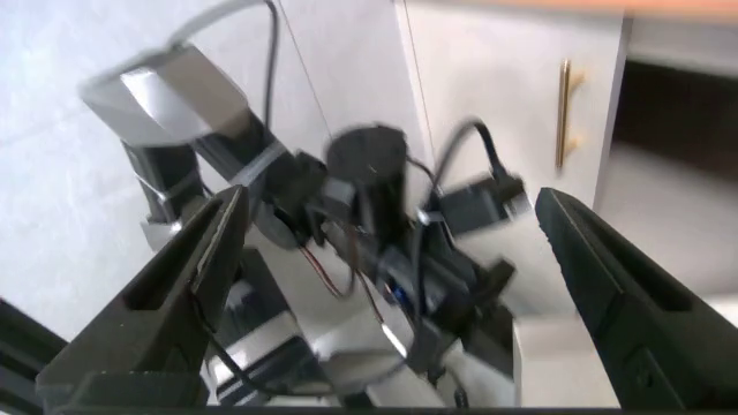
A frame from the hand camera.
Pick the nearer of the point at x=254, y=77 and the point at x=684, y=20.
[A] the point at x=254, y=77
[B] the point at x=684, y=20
[B] the point at x=684, y=20
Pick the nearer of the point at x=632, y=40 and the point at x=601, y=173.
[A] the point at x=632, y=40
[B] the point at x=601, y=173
[A] the point at x=632, y=40
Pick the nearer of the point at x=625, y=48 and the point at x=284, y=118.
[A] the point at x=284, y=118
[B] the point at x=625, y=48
[B] the point at x=625, y=48
